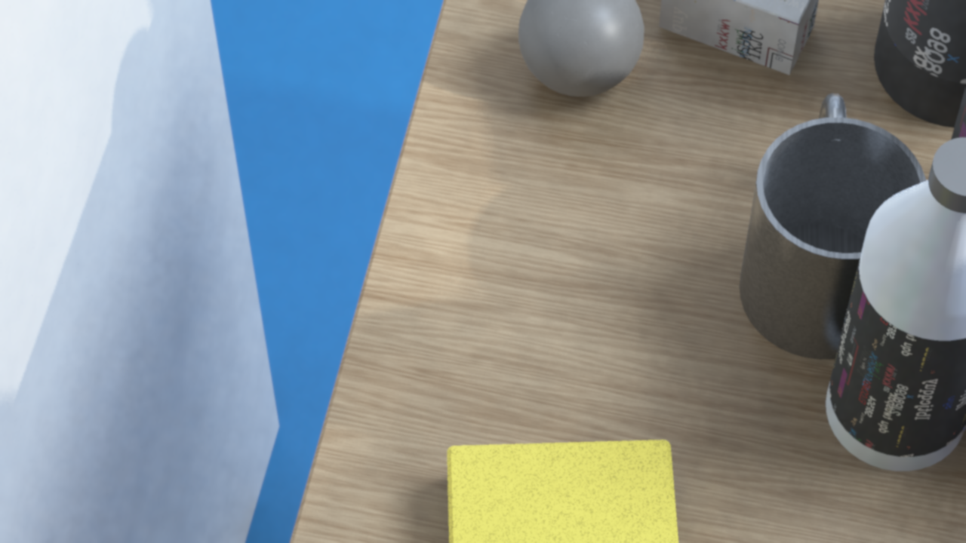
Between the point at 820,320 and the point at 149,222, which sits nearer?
the point at 820,320

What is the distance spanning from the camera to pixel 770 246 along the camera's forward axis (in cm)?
114.4

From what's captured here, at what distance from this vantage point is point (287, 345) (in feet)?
7.119

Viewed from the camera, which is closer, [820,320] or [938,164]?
[938,164]

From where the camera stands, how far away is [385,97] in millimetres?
2315

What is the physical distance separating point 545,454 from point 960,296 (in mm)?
217

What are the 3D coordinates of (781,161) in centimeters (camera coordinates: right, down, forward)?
(14.6, -5.4, 117.2)

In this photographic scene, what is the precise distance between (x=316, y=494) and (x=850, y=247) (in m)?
0.303

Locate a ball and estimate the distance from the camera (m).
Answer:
(581,43), 1.235 m

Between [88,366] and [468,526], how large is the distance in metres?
0.433

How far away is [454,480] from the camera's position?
112.8 centimetres

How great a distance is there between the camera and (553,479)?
1.128 m

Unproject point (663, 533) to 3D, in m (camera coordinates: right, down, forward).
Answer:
(0.084, 0.122, 1.113)

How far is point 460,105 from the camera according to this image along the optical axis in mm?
1284

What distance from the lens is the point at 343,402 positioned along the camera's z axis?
1.188 meters

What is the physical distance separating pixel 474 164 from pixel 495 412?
0.149 meters

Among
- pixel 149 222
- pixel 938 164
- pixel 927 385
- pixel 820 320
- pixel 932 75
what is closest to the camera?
pixel 938 164

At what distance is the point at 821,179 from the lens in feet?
3.943
